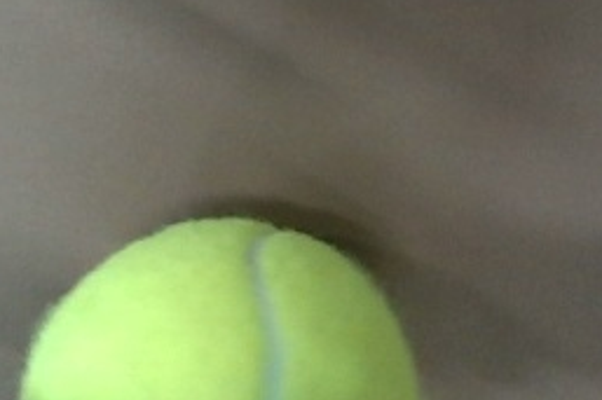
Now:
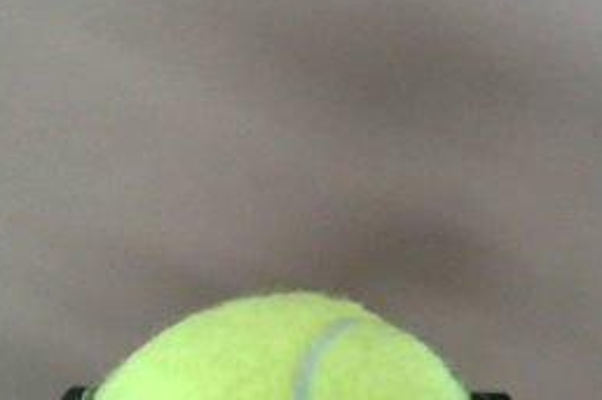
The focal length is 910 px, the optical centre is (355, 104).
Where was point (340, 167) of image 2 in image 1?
[545, 54]
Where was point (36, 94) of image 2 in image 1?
out of view
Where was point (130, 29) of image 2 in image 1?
out of view
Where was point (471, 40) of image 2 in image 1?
out of view
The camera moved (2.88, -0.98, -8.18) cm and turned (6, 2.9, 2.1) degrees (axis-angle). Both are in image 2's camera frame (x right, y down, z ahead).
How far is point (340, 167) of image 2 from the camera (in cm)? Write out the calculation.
Same point in image 1: (545, 54)
Lens distortion: small
With the camera's turn undone = (545, 54) rotated by (-6, -2.9, -2.1) degrees = (497, 143)
Disparity in x = 497 − 340 = 157 px
Pixels from centre = 497 − 355 = 142 px
Depth = (focal length × move right − pixels from centre × move ahead) ÷ disparity = (910 × 2.88 − 142 × (-8.18)) ÷ 157 = (2620.8 − (-1161.56)) ÷ 157 = 3782.36 ÷ 157 = 24.1 cm
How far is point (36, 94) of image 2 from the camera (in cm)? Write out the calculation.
Same point in image 1: out of view, so can't triangulate
Estimated depth ≈ 24.3 cm
